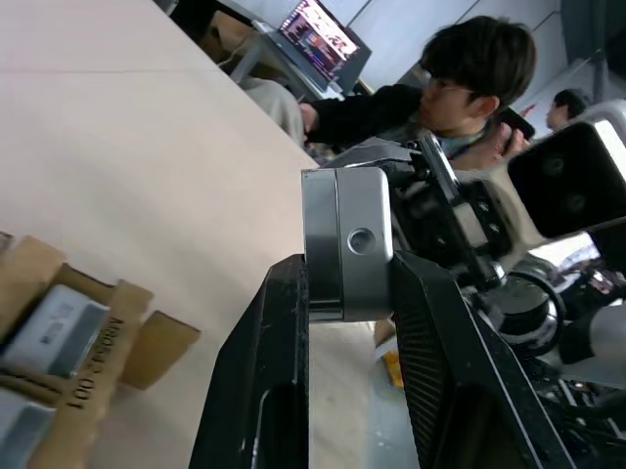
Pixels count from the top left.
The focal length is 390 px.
How far is the surface at [97, 397] from where the picture was taken? Use a full sentence.
Answer: The scene depth at the surface at [97, 397] is 14.0 cm.
Checking: how far is the person at pixel [460, 87] from my camera right now? Use a full sentence.
Answer: The estimated depth of the person at pixel [460, 87] from the camera is 86.8 cm.
Find the depth of the surface at [196, 280]. Use a full sentence.
Answer: The depth of the surface at [196, 280] is 27.8 cm.
How much farther off is the surface at [185, 266] than the surface at [127, 348]? Use a full sentence.
Answer: Taking the surface at [127, 348] as the reference, the surface at [185, 266] is farther away by 11.8 cm.
Is the surface at [349, 226] more in the foreground than the surface at [289, 27]? Return a boolean.
Answer: true
What's the depth to the surface at [241, 342]? Use a full sentence.
Answer: The scene depth at the surface at [241, 342] is 6.8 cm.
What distance is there between the person at pixel [460, 87] and the surface at [241, 342]? Use a full sentence.
Answer: In the real scene, the person at pixel [460, 87] and the surface at [241, 342] are separated by 94.1 cm, point to point.
If I drew a straight line from the surface at [185, 266] to the surface at [289, 27], how long would it be? Use a full sentence.
Answer: The surface at [185, 266] and the surface at [289, 27] are 138.9 cm apart.
